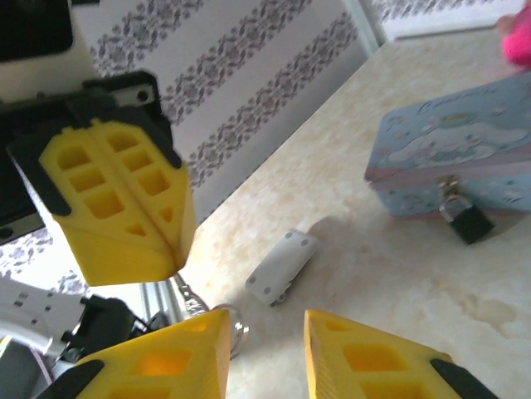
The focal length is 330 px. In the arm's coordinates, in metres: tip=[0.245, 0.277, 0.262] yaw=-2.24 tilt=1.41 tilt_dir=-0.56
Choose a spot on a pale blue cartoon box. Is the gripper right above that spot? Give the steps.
Pale blue cartoon box: pixel (470, 135)
Where the gripper would land: below the picture
Gap right in the picture ≈ 0.132 m
Gap up in the picture ≈ 0.244 m
Picture right, in the arm's axes = (cos(yaw), sin(yaw)) = (cos(-2.24), sin(-2.24)) = (-0.620, -0.784)
Picture up, in the arm's axes = (-sin(yaw), cos(yaw)) = (0.784, -0.620)
Move = gap right * picture right + gap up * picture up = 0.132 * (-0.620, -0.784) + 0.244 * (0.784, -0.620) = (0.109, -0.255) m
Goal = tip + move = (0.245, 0.277) + (0.109, -0.255) = (0.354, 0.022) m
Length of the move = sqrt(0.109^2 + (-0.255)^2) = 0.277 m
Lined up (within 0.02 m)? 0.277 >= 0.02, so no
